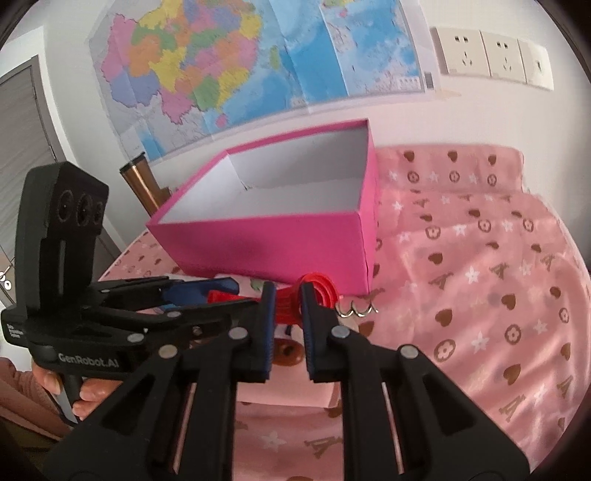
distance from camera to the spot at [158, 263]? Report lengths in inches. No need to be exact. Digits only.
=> 16
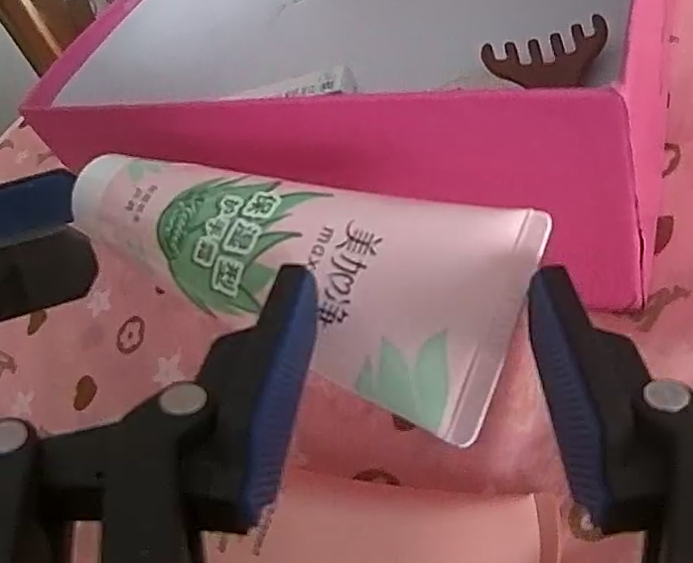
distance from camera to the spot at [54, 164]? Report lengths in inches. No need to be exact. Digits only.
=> 18
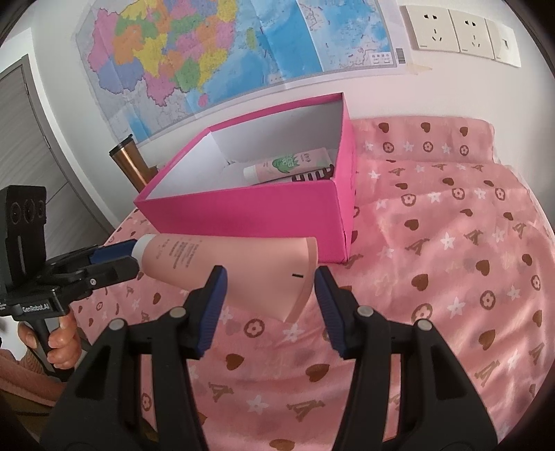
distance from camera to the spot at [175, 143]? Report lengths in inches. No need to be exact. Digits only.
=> 22
